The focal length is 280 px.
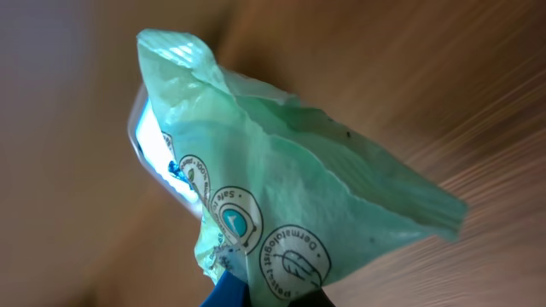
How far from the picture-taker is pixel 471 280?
177 millimetres

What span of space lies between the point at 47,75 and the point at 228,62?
15.7cm

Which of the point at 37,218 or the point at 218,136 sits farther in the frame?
the point at 37,218

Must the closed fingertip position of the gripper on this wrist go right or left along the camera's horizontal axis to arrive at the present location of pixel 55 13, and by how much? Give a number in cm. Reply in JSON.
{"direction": "left", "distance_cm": 15.5}

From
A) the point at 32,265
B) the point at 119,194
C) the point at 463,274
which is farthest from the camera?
the point at 32,265

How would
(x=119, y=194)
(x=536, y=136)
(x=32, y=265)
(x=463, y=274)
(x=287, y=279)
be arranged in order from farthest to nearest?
(x=32, y=265) > (x=119, y=194) > (x=463, y=274) > (x=536, y=136) > (x=287, y=279)

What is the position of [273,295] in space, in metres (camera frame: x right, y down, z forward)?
(0.001, 0.036, 0.070)

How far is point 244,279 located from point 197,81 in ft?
0.226

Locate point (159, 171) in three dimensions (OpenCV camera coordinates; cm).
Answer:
(-10.4, 1.8, 26.0)

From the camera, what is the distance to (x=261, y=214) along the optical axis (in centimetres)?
7.7

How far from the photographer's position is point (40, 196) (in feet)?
1.165

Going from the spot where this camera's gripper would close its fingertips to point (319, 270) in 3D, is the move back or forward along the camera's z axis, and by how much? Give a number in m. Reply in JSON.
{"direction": "back", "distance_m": 0.024}

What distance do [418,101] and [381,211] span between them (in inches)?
5.35

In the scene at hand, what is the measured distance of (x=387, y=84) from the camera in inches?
7.56

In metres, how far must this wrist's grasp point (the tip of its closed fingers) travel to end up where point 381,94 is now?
0.149

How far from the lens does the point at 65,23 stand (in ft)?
0.675

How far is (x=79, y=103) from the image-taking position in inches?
10.70

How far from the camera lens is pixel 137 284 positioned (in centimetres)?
52.6

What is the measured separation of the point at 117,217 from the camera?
523mm

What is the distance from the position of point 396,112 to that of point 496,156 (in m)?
0.063

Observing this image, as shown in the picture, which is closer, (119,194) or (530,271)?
(530,271)

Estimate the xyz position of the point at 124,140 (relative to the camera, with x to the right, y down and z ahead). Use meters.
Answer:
(-0.189, -0.016, 0.359)

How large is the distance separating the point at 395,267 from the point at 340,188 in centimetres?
16.9

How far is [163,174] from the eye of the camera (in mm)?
259

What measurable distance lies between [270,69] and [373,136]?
0.112 meters

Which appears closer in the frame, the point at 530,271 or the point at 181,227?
the point at 530,271

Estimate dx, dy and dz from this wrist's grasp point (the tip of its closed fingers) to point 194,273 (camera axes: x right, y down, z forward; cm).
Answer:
(-10.6, 13.5, 29.4)
